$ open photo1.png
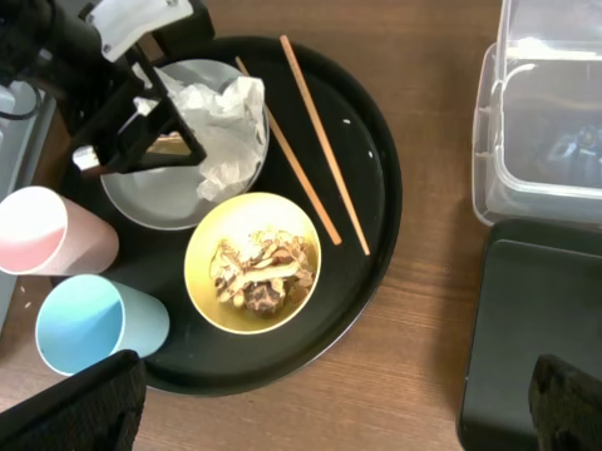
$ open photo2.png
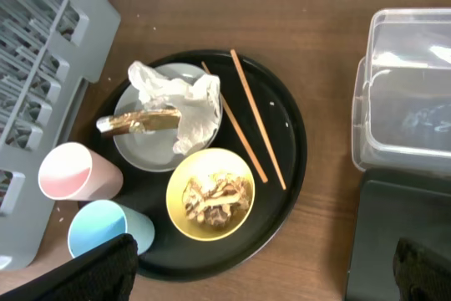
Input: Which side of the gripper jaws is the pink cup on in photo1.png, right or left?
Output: left
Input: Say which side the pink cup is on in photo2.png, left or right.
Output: left
